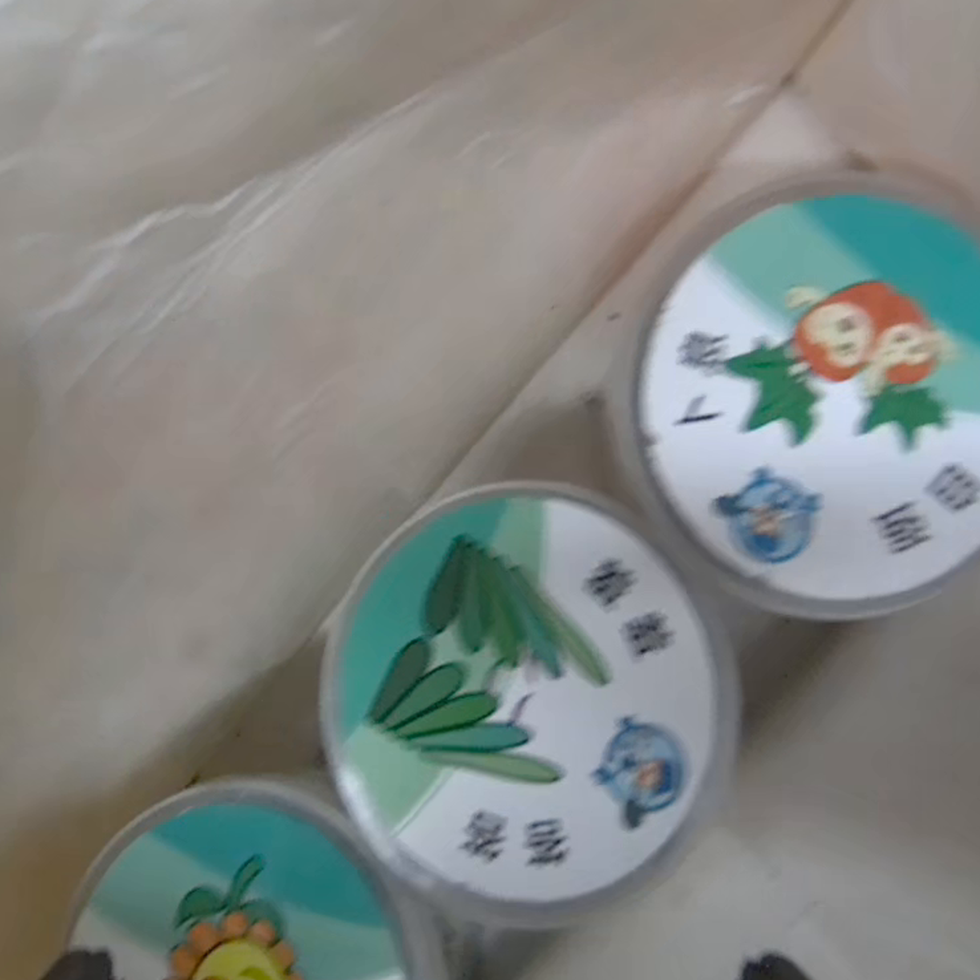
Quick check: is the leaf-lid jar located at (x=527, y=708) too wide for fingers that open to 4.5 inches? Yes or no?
No.
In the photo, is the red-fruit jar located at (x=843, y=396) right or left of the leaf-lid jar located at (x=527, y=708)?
right
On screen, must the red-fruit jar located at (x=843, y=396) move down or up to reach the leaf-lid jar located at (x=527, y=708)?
down
